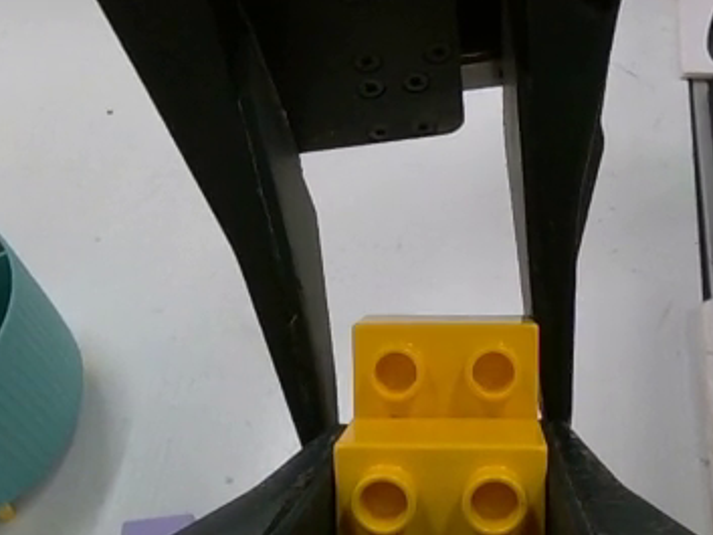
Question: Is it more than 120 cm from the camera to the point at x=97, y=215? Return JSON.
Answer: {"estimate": false}

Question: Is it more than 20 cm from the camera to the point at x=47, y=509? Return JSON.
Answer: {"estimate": true}

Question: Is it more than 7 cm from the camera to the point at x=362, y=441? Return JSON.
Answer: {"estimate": true}

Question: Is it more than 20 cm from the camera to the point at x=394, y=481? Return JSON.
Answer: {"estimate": false}

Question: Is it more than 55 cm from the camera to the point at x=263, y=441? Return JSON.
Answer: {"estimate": false}

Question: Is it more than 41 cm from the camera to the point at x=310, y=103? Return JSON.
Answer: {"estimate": false}

